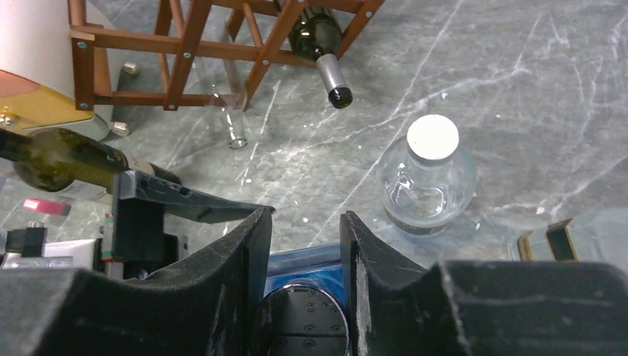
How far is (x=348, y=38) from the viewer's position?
45.8 centimetres

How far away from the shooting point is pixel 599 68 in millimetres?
419

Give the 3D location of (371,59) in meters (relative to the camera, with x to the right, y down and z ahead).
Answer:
(0.081, -0.183, 0.505)

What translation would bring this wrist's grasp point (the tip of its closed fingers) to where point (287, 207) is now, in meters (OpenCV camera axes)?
(-0.041, 0.027, 0.324)

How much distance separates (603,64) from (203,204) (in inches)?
20.56

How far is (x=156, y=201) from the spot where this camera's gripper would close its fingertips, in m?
0.139

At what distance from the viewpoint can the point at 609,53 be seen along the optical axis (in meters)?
0.421

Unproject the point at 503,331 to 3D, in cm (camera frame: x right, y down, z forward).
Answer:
(1.7, 1.4, 2.9)

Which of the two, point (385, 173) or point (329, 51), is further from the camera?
point (329, 51)

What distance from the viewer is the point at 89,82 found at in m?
0.386

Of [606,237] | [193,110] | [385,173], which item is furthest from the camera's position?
[193,110]

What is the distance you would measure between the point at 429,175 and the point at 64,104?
0.495 meters

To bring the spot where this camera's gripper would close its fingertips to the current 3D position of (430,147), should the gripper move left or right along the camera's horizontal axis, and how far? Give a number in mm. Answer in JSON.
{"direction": "right", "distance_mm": 79}

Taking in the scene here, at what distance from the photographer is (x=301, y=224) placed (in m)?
0.461

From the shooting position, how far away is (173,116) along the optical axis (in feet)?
1.874

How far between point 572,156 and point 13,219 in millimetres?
924

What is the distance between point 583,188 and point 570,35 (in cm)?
21.7

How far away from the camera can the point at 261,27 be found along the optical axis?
1.878 feet

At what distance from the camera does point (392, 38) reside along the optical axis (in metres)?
0.505

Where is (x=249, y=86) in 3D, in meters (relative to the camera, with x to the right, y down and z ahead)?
(-0.106, -0.135, 0.484)

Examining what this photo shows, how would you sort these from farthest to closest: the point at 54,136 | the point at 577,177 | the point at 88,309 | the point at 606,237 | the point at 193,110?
the point at 193,110 → the point at 577,177 → the point at 54,136 → the point at 606,237 → the point at 88,309

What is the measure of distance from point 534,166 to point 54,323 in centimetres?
48.1

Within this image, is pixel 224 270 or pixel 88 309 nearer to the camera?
pixel 88 309

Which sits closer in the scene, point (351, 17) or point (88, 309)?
point (88, 309)

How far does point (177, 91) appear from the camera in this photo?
0.444 meters

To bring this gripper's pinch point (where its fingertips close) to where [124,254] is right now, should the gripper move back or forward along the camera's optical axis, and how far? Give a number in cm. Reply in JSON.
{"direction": "forward", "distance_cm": 6.4}

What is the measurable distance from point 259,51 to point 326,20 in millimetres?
100
